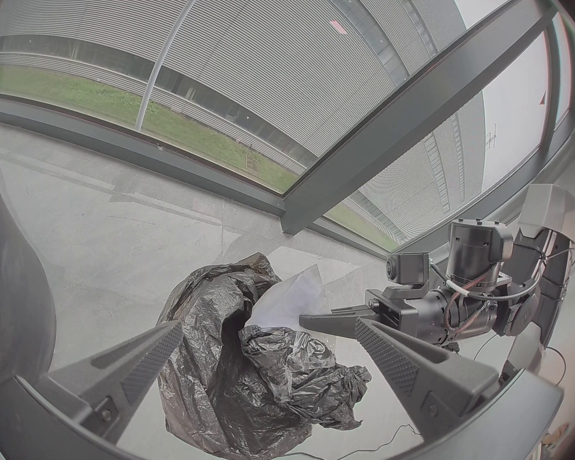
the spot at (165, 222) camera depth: 41.0 cm.
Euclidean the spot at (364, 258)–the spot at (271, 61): 123.4 cm.
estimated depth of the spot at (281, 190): 76.6 cm.
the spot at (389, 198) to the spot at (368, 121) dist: 56.1 cm.
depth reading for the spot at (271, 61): 36.9 cm.
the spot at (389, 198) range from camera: 97.7 cm.
